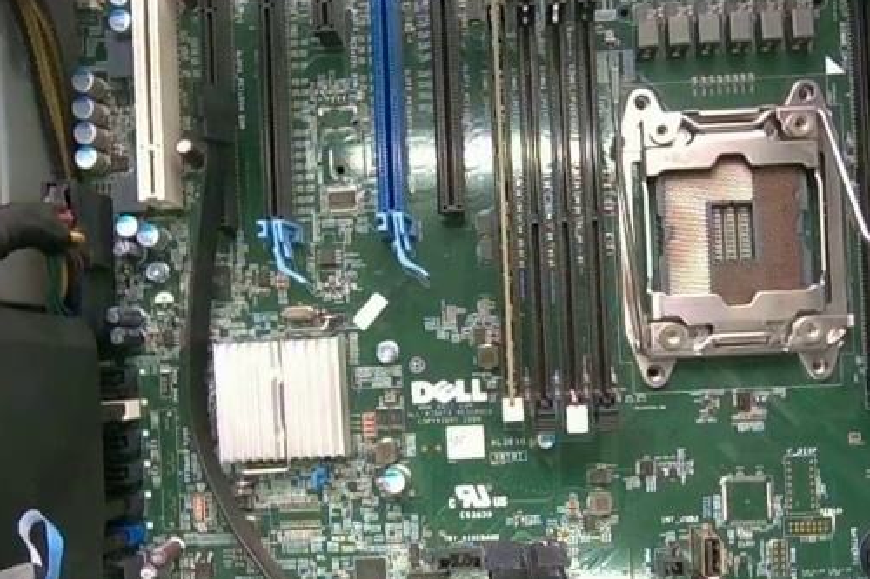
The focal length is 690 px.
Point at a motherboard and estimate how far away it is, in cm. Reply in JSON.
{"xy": [608, 226], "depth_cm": 23.8}
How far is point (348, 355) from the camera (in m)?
0.244
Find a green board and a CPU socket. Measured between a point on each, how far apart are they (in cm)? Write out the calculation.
Green board: pixel (757, 456), depth ~ 23.7 cm
CPU socket: pixel (735, 204), depth ~ 23.4 cm
Difference in the image plane ~ 8.8 cm
Depth difference = 23.7 - 23.4 = 0.3 cm
Total distance = sqrt(difference in the image plane**2 + depth difference**2) = sqrt(8.8**2 + 0.3**2) = 8.8 cm
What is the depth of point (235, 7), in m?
0.246
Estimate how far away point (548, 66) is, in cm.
23.9
